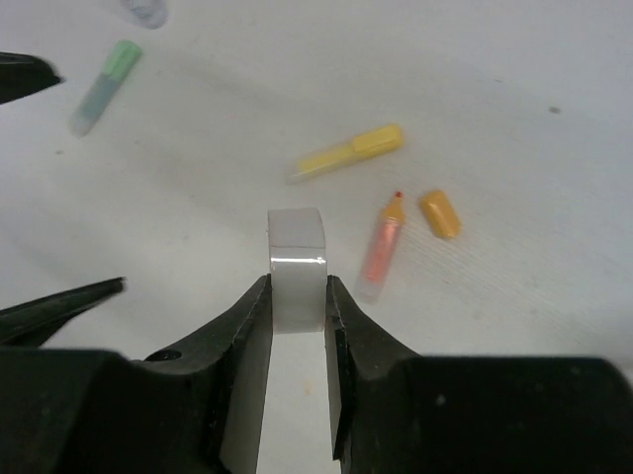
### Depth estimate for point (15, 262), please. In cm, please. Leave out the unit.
45.7

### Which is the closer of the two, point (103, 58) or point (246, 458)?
point (246, 458)

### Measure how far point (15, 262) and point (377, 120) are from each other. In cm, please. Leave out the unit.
45.0

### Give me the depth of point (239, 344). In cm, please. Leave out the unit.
8.5

